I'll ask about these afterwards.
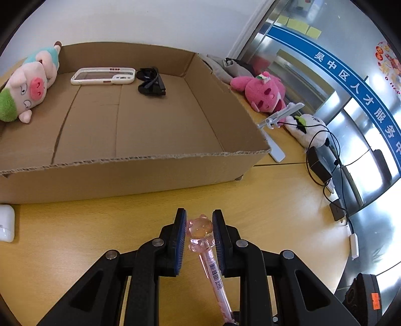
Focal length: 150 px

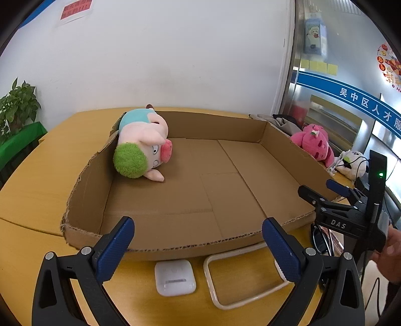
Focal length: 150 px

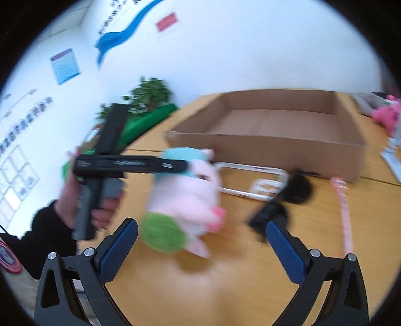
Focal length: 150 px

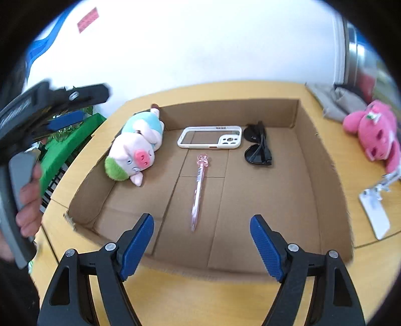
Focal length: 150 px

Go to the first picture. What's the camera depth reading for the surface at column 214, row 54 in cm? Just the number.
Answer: 73.9
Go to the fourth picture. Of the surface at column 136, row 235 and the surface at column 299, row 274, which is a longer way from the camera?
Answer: surface at column 136, row 235
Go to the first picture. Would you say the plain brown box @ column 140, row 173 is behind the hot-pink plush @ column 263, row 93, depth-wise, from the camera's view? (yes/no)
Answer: No
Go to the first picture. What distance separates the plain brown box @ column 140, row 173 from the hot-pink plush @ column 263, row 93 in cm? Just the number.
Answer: 45.0
